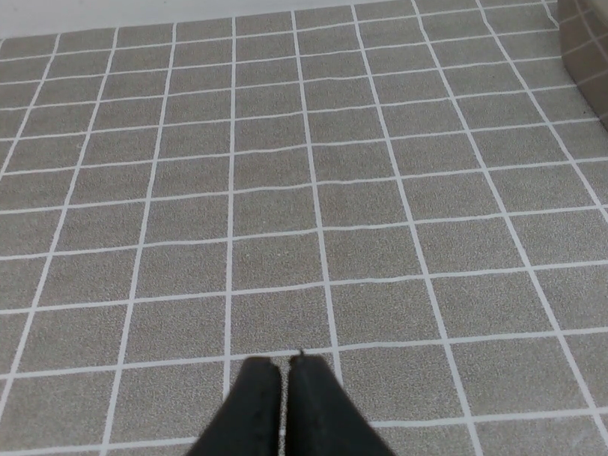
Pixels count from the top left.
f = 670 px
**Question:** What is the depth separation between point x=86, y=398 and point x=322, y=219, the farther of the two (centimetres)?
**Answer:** 7.9

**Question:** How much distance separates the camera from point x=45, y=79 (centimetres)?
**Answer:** 48.5

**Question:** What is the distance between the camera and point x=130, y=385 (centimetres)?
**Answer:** 28.1

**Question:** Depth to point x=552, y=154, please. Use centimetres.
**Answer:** 38.9

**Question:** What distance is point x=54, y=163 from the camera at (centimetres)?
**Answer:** 40.6

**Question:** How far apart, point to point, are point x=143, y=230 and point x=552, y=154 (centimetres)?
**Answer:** 23.1

